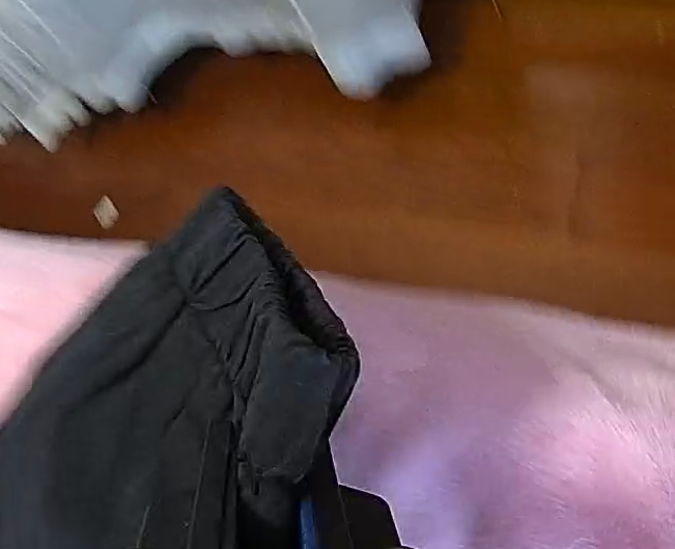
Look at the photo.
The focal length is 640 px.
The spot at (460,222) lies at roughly 80.5 cm from the camera.
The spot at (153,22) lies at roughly 89.5 cm from the camera.
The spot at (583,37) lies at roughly 82.1 cm from the camera.
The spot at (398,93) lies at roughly 91.7 cm from the camera.
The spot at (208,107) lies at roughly 106.8 cm from the camera.
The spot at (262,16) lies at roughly 85.2 cm from the camera.
